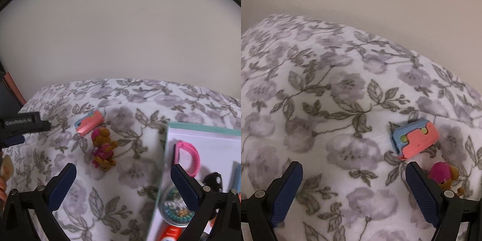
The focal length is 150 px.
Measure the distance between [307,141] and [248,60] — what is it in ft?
0.966

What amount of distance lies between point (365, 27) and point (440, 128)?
0.325 m

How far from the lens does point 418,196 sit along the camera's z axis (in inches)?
3.51

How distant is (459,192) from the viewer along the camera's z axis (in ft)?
0.524

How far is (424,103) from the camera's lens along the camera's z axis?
0.256 meters

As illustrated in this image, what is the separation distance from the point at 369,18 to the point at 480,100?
0.355 meters

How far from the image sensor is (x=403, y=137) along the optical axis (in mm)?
202

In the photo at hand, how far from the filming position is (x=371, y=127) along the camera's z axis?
8.85 inches

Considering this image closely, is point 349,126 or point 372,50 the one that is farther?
point 372,50

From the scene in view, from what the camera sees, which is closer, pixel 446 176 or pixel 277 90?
pixel 446 176

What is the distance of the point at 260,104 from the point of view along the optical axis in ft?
0.740

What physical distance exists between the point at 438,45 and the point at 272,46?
1.378 ft

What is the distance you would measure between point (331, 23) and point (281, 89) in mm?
266

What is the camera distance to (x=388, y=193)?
0.182m

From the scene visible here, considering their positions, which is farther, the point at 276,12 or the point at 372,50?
the point at 276,12

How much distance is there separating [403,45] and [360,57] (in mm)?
140

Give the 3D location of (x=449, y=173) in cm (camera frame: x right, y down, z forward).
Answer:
(11.6, 6.9, 16.5)

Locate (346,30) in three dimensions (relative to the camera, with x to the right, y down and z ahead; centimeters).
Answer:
(-3.8, -24.2, 35.0)

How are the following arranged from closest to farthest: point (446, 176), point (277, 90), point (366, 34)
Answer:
point (446, 176), point (277, 90), point (366, 34)

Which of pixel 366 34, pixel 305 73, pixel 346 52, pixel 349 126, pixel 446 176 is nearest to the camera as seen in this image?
pixel 446 176

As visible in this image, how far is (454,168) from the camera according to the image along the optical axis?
16.8 centimetres

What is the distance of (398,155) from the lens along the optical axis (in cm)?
20.6

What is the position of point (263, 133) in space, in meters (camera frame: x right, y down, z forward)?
(-0.156, 0.020, 0.203)
